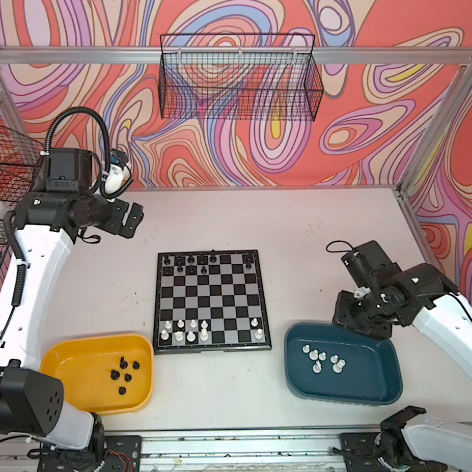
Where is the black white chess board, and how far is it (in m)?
(206, 301), 0.956 m
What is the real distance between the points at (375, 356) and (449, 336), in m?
0.432
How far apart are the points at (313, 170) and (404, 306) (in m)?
0.769
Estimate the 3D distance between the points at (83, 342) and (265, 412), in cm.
43.3
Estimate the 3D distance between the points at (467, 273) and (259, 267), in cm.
54.3
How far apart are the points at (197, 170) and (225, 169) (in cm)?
9.2
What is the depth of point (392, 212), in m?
1.195
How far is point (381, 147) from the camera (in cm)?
117.6
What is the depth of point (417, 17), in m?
0.889
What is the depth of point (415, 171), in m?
1.214
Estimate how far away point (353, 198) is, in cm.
128.6
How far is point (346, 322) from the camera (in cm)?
68.5
